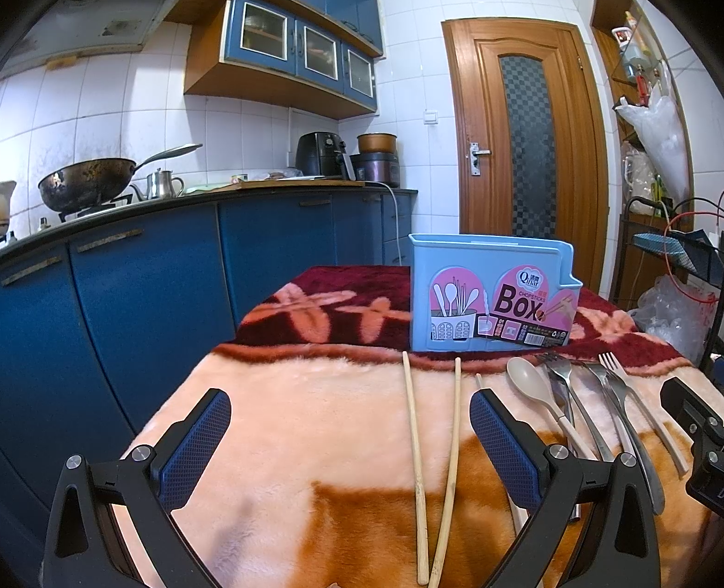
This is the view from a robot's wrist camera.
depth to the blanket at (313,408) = 19 cm
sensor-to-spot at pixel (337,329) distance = 31 cm
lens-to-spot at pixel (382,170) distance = 143 cm
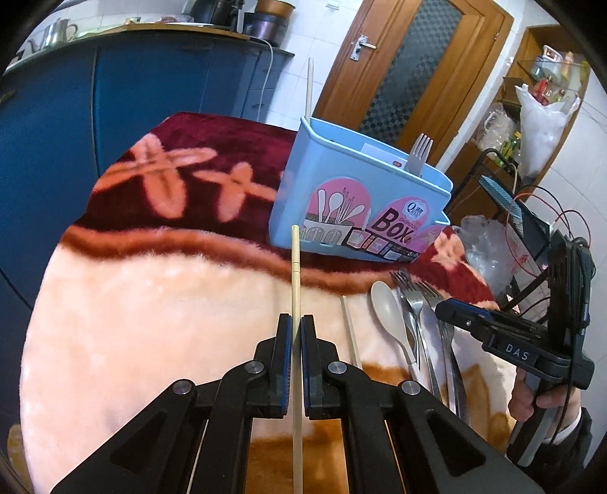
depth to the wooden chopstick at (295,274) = 14 cm
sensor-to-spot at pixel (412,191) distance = 17 cm
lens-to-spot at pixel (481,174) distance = 48 cm
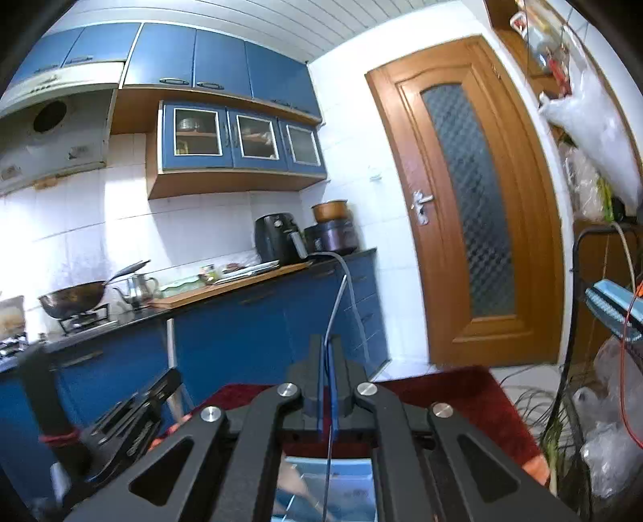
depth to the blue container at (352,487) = 15 cm
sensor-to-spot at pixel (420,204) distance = 117 cm
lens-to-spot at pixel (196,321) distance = 70 cm
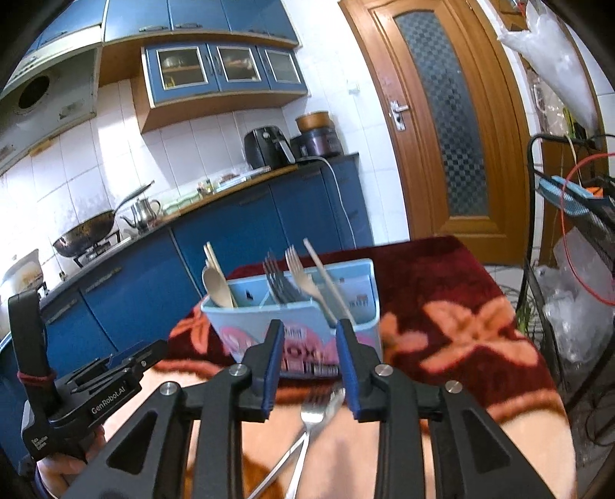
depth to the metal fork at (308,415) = 19 cm
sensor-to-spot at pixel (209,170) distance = 123 cm
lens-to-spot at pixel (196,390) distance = 7 cm
